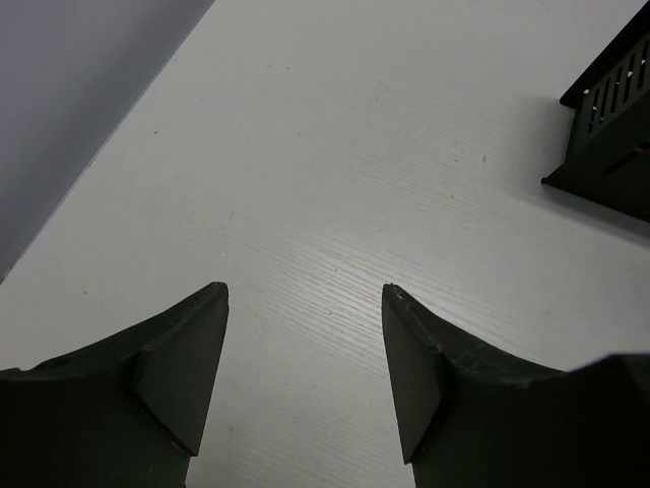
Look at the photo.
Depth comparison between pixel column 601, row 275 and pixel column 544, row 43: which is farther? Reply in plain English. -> That's pixel column 544, row 43.
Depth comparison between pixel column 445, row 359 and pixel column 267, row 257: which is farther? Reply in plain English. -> That's pixel column 267, row 257.
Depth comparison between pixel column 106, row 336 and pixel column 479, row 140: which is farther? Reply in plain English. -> That's pixel column 479, row 140.
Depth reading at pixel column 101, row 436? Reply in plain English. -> About 2.6 inches from the camera.
